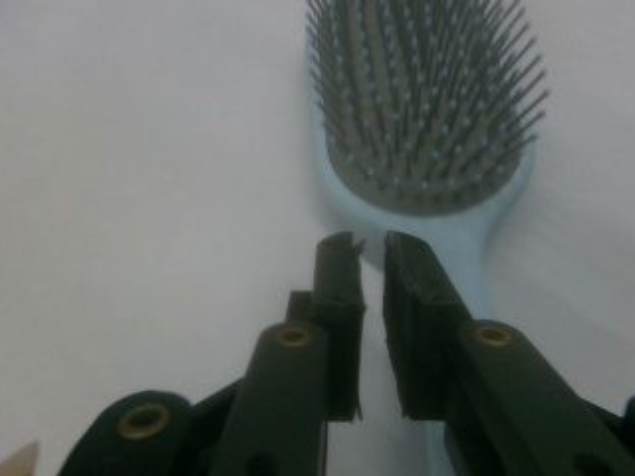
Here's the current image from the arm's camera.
[request] is the surface at (60,46) closer than 0.3 m to the camera
Return JSON.
[reply] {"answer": true}
[request] Any idea how far the surface at (632,256) is from the surface at (419,288), in meters? Return JSON.
[reply] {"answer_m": 0.101}
[request] I want to know how far the surface at (262,66) is from the camera. [meters] Return JSON.
[reply] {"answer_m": 0.190}
[request] Is the surface at (632,256) less than 0.085 m out from the lens? Return JSON.
[reply] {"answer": false}
[request] Q: distance between the surface at (606,58) and the surface at (239,375), in meters? Return JSON.
[reply] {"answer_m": 0.183}
[request] Which is closer: the surface at (606,58), the surface at (419,288)? Return JSON.
[reply] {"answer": "surface at (419,288)"}
[request] Tell me the distance from the viewpoint to the surface at (239,375). [meters] Return JSON.
[reply] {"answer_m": 0.139}
[request] Work out how far the surface at (197,110) is from the camera's viewpoint. [meters] Return JSON.
[reply] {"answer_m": 0.186}
